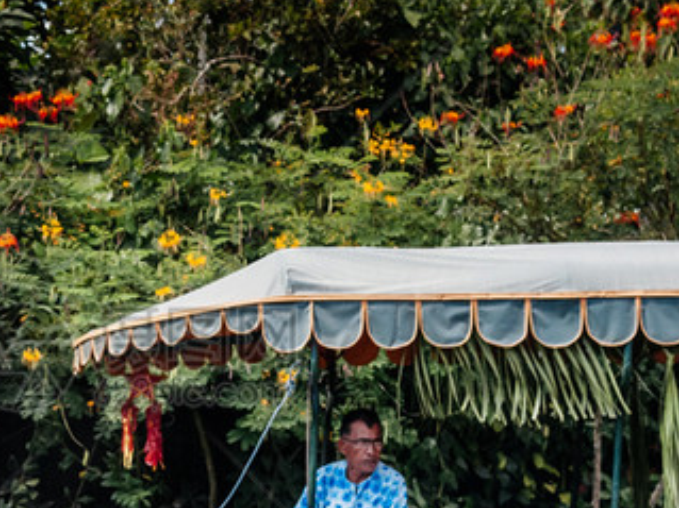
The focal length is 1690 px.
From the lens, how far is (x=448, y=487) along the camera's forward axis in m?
10.4

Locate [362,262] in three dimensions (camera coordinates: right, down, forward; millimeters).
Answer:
(85, 33, 6379)

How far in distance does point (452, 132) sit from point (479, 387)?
4600 mm

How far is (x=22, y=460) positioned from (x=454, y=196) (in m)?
3.04

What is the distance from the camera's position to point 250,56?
1174cm

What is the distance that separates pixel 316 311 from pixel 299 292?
0.33 ft

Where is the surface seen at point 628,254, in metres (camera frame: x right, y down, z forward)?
(1.05, 0.00, 6.38)

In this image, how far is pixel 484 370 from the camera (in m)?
6.73

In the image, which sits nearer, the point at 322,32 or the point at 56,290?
the point at 56,290

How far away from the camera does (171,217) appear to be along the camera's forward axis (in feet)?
34.1

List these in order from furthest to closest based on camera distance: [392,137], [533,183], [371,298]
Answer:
[392,137] → [533,183] → [371,298]

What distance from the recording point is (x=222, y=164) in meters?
10.4

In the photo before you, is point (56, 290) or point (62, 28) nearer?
point (56, 290)

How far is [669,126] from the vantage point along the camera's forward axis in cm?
948

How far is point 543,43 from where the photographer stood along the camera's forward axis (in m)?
11.7

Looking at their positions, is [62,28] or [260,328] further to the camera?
[62,28]

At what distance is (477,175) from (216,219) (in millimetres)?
1536

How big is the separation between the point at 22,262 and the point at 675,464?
4434 mm

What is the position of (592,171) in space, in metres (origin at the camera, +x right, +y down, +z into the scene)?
(1.38, -0.45, 9.60)

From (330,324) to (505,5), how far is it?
6066 millimetres

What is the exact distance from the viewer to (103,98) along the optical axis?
11.3 meters

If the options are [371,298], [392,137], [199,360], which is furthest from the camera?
[392,137]

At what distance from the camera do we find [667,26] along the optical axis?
35.2 feet
